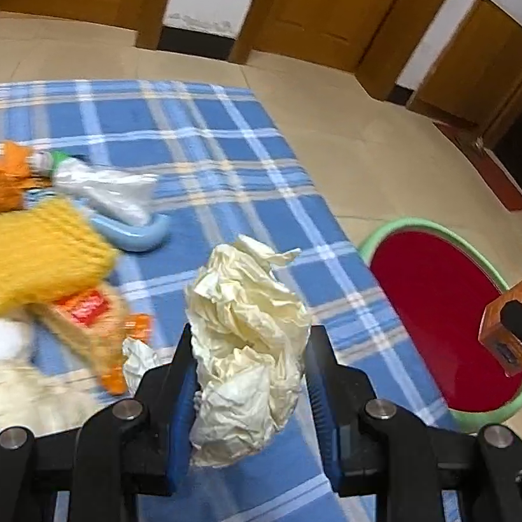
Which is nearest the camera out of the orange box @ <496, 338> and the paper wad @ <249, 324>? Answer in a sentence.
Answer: Of the paper wad @ <249, 324> and the orange box @ <496, 338>, the one nearer the lens is the paper wad.
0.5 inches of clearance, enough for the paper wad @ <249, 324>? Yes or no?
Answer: No.
